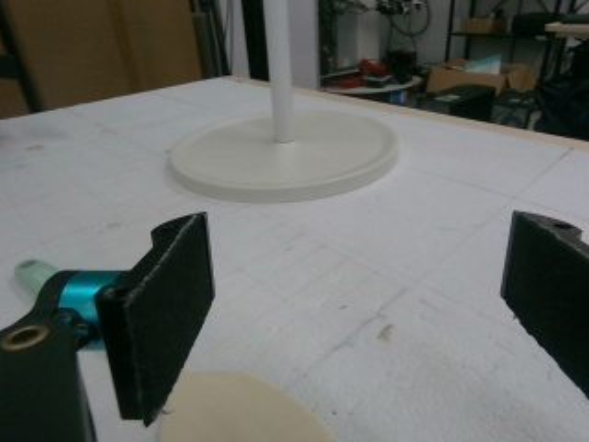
Input: Tell me the distance from the viewpoint to the point at (x=144, y=299). (Unit: cm) Reply in plain English.
Output: 7 cm, roughly.
Input: Tell me the distance from the viewpoint to the point at (x=192, y=253). (Unit: cm) Reply in plain English.
Output: 9 cm, roughly.
Input: Tell me the distance from the viewpoint to the point at (x=374, y=54). (Unit: cm) Reply in plain English.
Output: 331 cm, roughly.
Input: Tell me the distance from the viewpoint to the point at (x=317, y=269). (Unit: cm) Reply in plain English.
Output: 22 cm, roughly.
